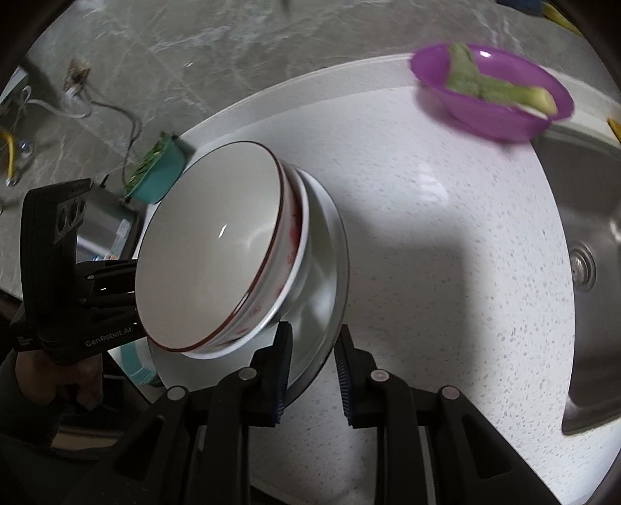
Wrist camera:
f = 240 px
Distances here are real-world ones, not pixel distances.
<question>Distance between pixel (276, 255) and pixel (182, 151) please
Round it. Spell it out.</question>
<answer>Sixty-five centimetres.</answer>
<question>Does pixel (435, 272) lie beyond 10 centimetres of the camera? Answer yes or no.</question>
<answer>Yes.</answer>
<question>How far back from the lens is pixel (375, 188)? Round it. Spell it out.</question>
<answer>Twenty-three centimetres.</answer>
<question>Pixel (375, 188) and pixel (287, 132): distance? Round it. Spell it out.</question>
<answer>Twenty-two centimetres.</answer>
